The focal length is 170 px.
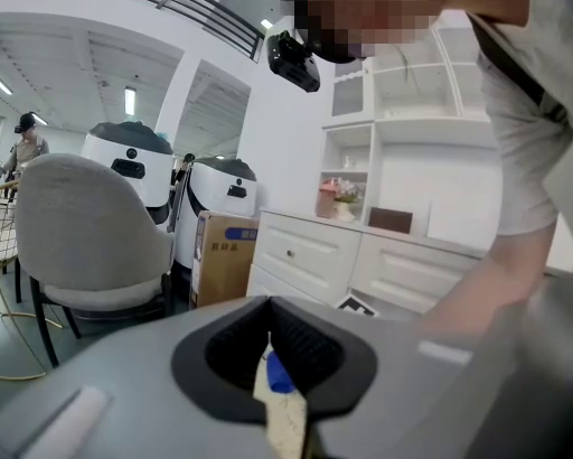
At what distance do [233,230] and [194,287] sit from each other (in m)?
0.41

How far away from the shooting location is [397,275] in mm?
355

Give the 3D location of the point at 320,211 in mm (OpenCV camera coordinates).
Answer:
(160, -85, 781)

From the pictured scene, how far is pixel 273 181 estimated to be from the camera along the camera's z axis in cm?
144.3

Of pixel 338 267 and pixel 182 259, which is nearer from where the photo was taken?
pixel 338 267

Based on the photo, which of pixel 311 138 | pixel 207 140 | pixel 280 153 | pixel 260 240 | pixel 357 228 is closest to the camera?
pixel 357 228

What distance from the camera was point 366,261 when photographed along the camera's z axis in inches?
15.88

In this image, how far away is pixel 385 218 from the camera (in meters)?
0.77

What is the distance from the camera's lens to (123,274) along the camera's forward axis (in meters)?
0.27

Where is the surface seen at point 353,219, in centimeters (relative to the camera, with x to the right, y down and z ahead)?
(30.3, -4.0, 75.0)

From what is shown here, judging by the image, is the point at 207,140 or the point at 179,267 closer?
the point at 179,267

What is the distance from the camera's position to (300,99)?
1.25 metres

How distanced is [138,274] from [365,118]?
1068 millimetres

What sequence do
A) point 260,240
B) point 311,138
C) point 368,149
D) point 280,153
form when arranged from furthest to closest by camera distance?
point 280,153
point 311,138
point 368,149
point 260,240

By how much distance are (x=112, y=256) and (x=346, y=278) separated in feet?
1.78

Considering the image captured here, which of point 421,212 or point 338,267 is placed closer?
point 338,267

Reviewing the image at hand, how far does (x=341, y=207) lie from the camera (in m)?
0.82

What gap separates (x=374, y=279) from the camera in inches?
15.33

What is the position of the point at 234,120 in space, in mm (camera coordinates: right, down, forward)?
(-1038, -2259, 2945)

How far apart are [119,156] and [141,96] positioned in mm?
3105

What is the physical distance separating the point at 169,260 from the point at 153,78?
310.5 centimetres

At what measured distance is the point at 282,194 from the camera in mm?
1370

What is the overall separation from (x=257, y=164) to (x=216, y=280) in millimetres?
1199
